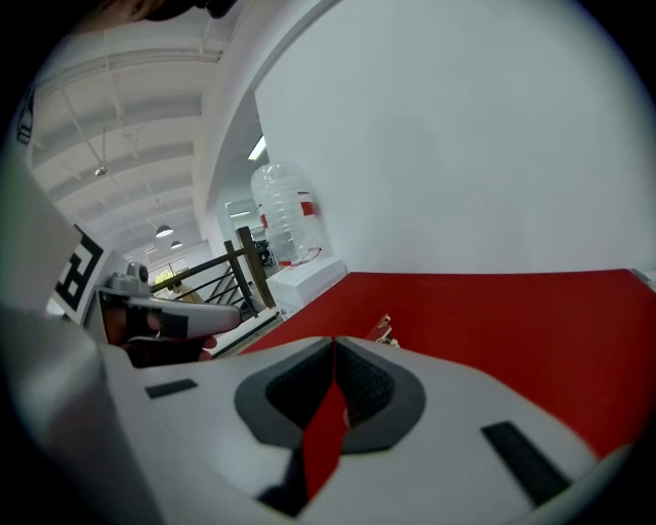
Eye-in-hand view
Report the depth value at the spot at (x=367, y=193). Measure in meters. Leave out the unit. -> 0.545
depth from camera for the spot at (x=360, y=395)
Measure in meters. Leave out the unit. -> 0.072
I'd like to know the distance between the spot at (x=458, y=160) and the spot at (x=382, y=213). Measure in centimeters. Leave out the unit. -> 30.0
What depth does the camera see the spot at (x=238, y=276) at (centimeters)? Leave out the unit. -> 187.3
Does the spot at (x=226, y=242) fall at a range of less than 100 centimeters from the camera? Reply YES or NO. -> NO.
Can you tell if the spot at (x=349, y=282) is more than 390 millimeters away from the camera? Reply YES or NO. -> YES.
